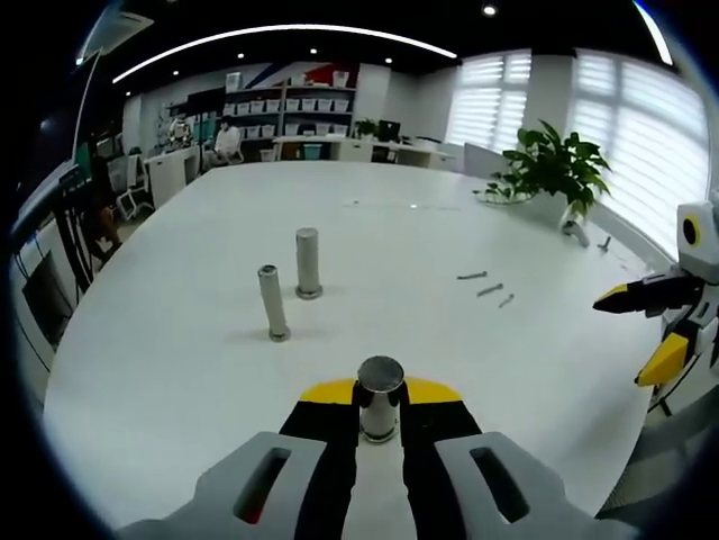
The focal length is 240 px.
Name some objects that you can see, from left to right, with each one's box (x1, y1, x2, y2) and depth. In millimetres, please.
- white storage bin: [251, 100, 264, 114], 3432 mm
- white storage bin: [262, 125, 275, 138], 3809 mm
- white storage bin: [285, 98, 300, 111], 3619 mm
- white storage bin: [317, 99, 333, 112], 3790 mm
- white storage bin: [333, 71, 349, 88], 3527 mm
- white storage bin: [334, 99, 349, 112], 3877 mm
- black monitor: [377, 120, 401, 142], 3098 mm
- white window blind: [446, 52, 531, 152], 2433 mm

